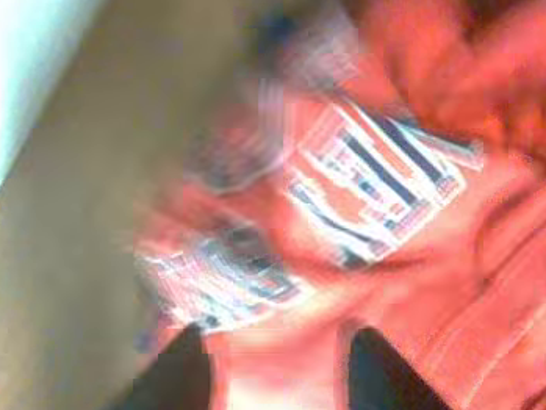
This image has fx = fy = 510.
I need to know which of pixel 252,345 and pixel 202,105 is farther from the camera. pixel 202,105
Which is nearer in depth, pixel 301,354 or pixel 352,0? pixel 301,354
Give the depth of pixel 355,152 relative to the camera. approximately 21.9cm
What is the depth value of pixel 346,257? approximately 22.8cm
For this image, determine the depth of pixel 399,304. approximately 22.4cm
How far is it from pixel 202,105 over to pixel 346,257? approximately 18.8cm
